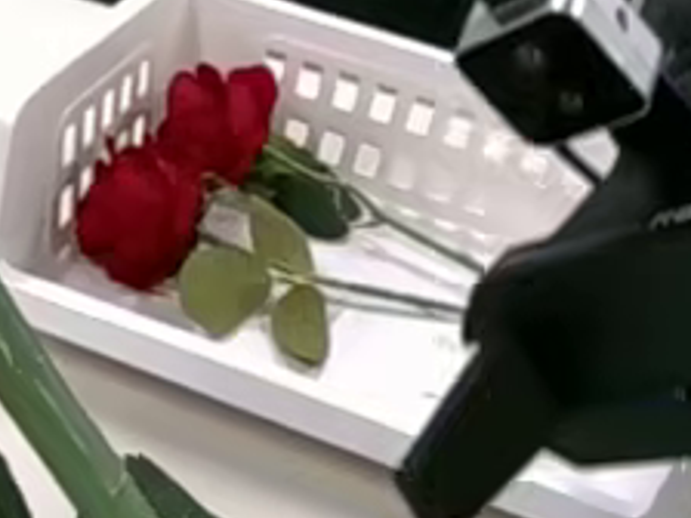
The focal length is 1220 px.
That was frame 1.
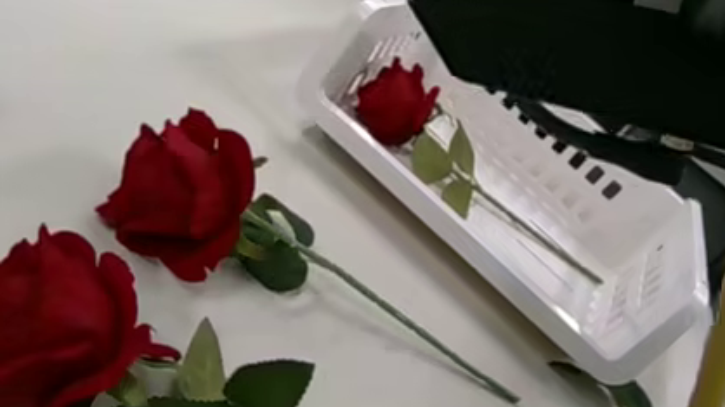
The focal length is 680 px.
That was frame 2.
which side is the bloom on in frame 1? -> left
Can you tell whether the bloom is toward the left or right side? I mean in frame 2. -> left
